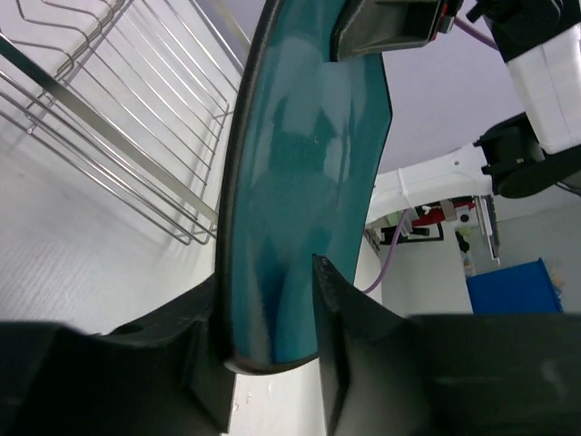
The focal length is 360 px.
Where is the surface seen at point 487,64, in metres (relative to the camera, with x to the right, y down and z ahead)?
(0.362, -0.294, 0.654)

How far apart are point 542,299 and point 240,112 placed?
102.58 inches

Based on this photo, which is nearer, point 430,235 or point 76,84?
point 76,84

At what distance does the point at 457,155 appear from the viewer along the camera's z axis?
493 mm

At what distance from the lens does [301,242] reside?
0.16 meters

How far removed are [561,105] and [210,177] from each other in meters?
0.43

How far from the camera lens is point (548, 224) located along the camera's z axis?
98.29 inches

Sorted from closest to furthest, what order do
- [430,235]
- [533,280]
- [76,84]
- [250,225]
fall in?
1. [250,225]
2. [76,84]
3. [533,280]
4. [430,235]

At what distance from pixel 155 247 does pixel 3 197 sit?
0.15 metres

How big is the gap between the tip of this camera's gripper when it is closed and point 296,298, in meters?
0.02

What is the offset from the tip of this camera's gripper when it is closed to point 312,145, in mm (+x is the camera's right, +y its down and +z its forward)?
(15, -50, 7)

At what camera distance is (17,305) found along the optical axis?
0.891 ft

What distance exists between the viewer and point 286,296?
0.469ft

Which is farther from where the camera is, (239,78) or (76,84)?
(239,78)

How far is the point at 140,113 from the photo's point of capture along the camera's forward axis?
434 millimetres

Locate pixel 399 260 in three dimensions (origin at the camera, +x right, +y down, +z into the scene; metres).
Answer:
(0.822, 0.287, 2.726)

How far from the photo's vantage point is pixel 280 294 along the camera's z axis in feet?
0.45

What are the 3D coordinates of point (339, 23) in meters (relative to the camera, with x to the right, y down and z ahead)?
(0.021, -0.089, 0.157)

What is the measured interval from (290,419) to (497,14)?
0.55 metres

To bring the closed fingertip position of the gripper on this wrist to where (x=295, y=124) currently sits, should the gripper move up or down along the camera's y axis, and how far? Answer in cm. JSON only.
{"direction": "up", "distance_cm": 5.5}

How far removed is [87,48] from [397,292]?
8.275 ft

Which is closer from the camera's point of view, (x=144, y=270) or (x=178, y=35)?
(x=144, y=270)

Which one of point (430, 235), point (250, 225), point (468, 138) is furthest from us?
point (430, 235)

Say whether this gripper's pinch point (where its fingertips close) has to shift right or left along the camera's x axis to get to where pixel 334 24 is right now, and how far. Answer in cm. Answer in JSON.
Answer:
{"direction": "right", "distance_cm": 2.4}

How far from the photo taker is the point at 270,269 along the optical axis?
130mm

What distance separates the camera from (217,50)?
0.64 meters

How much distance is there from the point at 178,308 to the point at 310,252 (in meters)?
0.09
